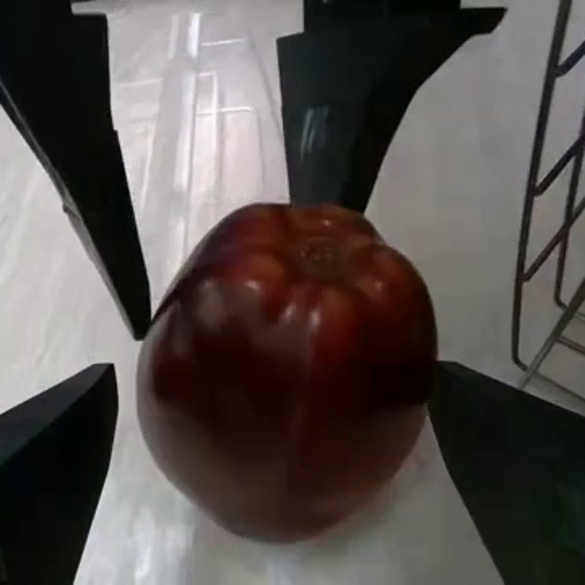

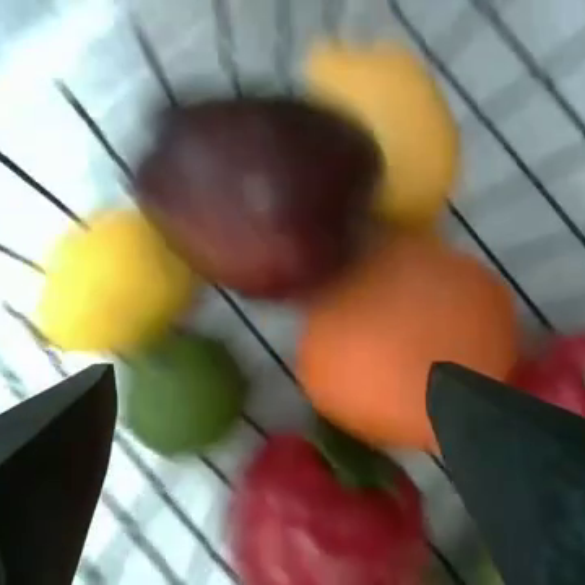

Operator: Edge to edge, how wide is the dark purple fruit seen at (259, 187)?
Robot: My estimate is 2.9 inches.
